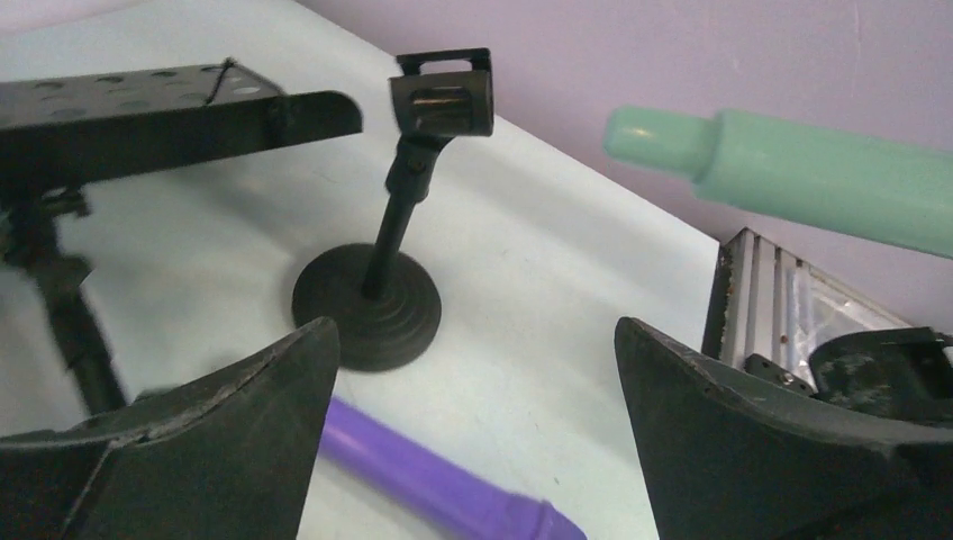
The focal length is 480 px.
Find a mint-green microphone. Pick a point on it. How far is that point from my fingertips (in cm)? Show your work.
Where the fingertips would meet: pixel (474, 329), depth ≈ 14.9 cm
Mint-green microphone: pixel (845, 182), depth ≈ 15.3 cm
Forward = object depth - fingertip depth = 15.3 - 14.9 = 0.4 cm
Right of the fingertips ≈ 11.9 cm
Down from the fingertips ≈ -4.6 cm
Total distance = √(forward² + right² + down²) = √(0.4² + 11.9² + (-4.6)²) = 12.8 cm
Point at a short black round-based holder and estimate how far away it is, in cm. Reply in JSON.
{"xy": [365, 286], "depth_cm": 35.2}
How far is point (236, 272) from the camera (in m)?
0.361
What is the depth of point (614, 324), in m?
0.445
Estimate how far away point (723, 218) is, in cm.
61.6
